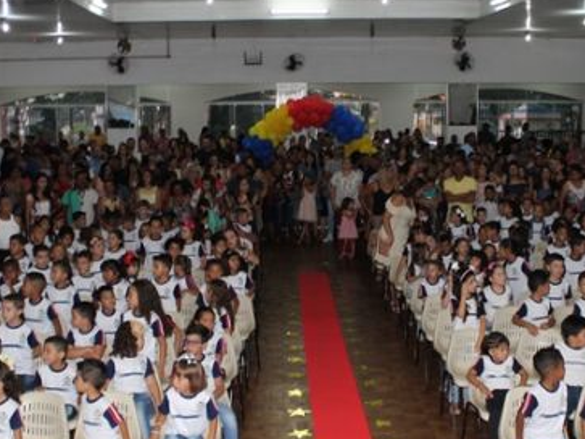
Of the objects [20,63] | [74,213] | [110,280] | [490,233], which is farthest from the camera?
[20,63]

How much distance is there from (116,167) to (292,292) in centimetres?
338

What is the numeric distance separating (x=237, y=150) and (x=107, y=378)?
1132 centimetres

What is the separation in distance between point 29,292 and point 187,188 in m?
5.06

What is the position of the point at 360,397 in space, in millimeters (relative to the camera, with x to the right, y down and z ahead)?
(538, 1416, 8584)

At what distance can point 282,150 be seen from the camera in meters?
17.9

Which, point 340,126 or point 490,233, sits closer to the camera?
point 490,233

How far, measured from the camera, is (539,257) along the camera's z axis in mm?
10376

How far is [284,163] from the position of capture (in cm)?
1688

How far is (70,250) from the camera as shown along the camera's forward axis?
1016 cm

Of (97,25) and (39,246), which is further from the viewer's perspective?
(97,25)

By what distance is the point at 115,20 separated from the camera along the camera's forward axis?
16.2m

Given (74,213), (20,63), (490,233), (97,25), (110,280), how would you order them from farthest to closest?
(20,63) > (97,25) > (74,213) > (490,233) > (110,280)

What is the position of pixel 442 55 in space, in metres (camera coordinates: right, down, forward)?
(2.85, -3.11, 20.77)

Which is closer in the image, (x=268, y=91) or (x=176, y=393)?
(x=176, y=393)

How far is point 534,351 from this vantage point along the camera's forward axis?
7560 millimetres

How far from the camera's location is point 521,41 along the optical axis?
20.8 metres

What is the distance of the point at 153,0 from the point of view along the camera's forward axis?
15.9 metres

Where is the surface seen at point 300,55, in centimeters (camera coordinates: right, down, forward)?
(15, -309, 2053)

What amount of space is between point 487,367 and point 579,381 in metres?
0.57

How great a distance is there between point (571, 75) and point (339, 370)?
13.2m

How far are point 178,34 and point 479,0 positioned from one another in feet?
18.8

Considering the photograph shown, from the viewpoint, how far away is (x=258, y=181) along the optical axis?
50.3 feet
